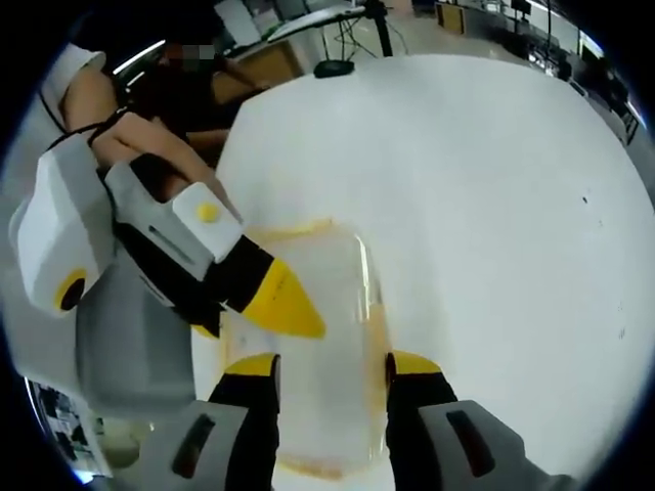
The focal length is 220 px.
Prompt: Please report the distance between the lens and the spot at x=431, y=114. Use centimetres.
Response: 25.7 centimetres

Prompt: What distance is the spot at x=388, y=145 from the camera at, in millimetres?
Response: 253 millimetres

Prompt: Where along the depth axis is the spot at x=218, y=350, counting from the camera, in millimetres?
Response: 217 millimetres

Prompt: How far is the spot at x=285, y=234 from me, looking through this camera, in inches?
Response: 9.7 inches

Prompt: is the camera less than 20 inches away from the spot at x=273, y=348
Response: yep

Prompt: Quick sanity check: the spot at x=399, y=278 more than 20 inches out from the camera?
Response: nope

